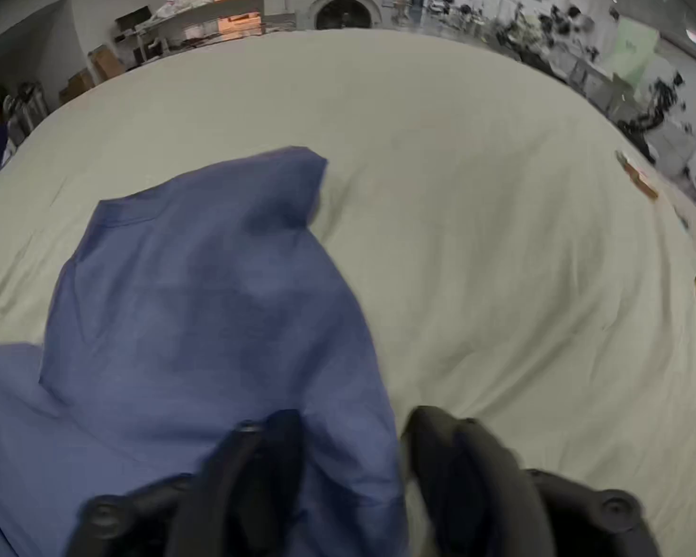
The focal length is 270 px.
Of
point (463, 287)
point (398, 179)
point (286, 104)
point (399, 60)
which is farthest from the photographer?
point (399, 60)

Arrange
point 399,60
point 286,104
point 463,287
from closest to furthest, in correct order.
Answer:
point 463,287 < point 286,104 < point 399,60

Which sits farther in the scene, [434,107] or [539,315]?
[434,107]

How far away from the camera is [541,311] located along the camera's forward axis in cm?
12.4

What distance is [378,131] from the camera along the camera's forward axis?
19.1cm

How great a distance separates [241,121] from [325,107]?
0.247 feet

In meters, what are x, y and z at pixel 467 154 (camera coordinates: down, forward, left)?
(-0.097, 0.182, -0.091)

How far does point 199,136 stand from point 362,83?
7.05 inches

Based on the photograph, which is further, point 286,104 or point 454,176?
point 286,104

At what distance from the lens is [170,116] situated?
223 millimetres

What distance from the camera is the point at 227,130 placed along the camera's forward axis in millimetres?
193

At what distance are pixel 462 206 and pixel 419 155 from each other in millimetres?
54

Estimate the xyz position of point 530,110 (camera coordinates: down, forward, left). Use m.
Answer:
(-0.239, 0.268, -0.247)

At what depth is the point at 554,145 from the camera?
219mm

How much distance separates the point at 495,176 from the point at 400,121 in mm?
92

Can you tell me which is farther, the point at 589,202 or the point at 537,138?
the point at 537,138

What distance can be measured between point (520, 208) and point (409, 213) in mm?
84

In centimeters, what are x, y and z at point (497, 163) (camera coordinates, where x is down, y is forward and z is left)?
(-9.3, 18.0, -11.7)

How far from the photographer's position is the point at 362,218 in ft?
0.469

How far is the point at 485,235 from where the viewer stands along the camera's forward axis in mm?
141

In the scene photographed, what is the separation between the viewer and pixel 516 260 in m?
0.133

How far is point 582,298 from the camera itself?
0.122 meters

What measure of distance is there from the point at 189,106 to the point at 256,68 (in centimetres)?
12.4
